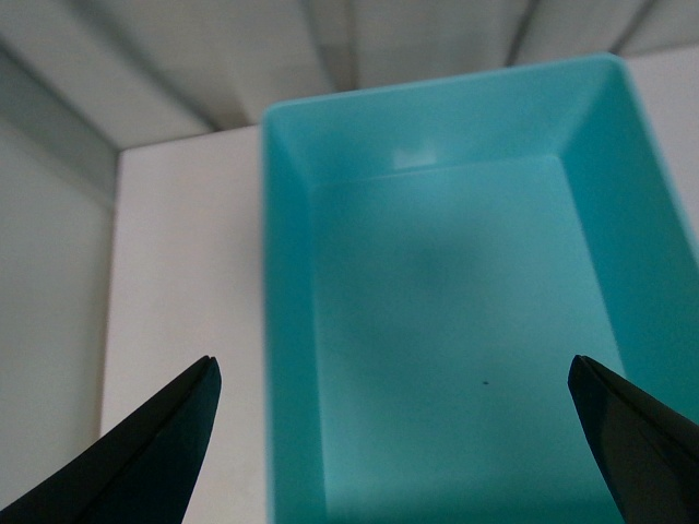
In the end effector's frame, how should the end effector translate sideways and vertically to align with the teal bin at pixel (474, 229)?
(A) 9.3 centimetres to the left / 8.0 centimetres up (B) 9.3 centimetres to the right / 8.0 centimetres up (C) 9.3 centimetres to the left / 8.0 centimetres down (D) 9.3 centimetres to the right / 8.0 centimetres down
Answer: (D) 9.3 centimetres to the right / 8.0 centimetres down
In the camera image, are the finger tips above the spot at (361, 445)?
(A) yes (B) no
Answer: (A) yes
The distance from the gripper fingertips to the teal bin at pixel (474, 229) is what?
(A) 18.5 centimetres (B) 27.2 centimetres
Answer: (B) 27.2 centimetres
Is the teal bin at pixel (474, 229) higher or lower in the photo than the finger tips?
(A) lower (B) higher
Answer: (B) higher
